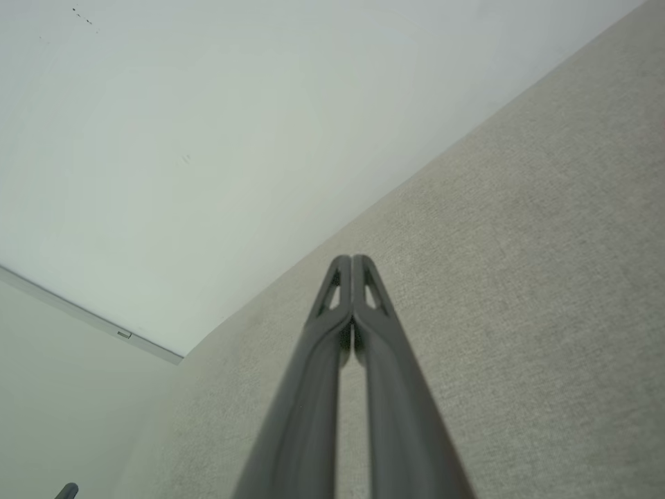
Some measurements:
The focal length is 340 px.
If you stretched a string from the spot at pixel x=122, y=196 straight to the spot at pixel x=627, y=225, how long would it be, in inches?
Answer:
34.1
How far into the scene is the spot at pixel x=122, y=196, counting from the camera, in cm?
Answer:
76.3
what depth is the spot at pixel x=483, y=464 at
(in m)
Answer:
0.177
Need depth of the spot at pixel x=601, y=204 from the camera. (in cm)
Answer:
20.9
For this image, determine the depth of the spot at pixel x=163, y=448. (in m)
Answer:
0.497
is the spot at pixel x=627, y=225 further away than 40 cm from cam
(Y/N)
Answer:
N
